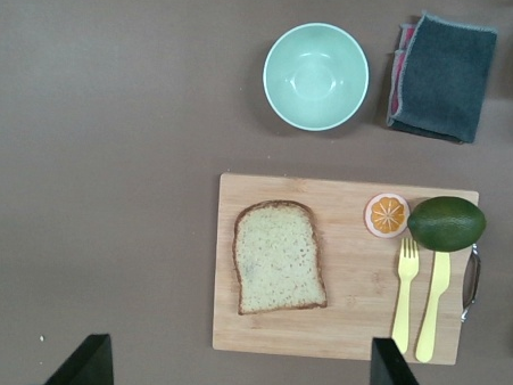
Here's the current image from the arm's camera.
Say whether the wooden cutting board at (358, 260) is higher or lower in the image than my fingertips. Higher.
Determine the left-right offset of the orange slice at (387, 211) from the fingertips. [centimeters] Right: 15.7 cm.
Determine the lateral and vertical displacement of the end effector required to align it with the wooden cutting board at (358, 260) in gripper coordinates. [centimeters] Right: 12.4 cm, down: 8.2 cm.
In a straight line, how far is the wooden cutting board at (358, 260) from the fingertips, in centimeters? 42.7 cm.
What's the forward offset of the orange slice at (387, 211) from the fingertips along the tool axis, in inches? 15.5 in.
